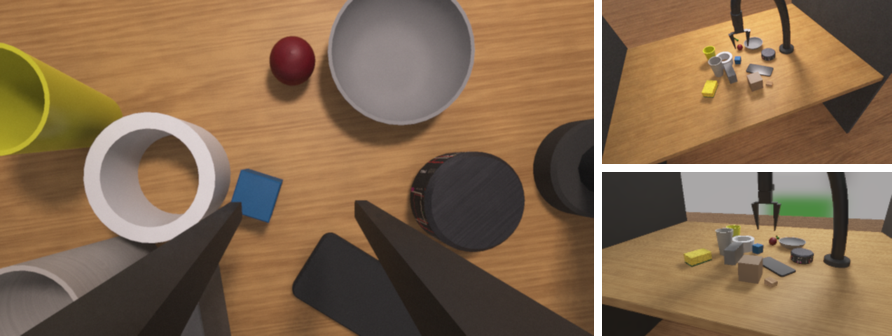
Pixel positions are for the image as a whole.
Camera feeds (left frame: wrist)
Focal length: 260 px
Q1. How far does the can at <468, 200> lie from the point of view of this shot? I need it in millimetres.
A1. 214 mm.

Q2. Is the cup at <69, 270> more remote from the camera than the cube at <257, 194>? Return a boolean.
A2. False

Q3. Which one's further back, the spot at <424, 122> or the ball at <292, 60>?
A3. The spot at <424, 122>.

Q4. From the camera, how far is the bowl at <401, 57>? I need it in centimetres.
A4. 24.0 cm.

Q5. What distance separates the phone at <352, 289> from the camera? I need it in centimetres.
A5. 24.3 cm.

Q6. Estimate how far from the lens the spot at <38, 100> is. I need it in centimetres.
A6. 21.2 cm.

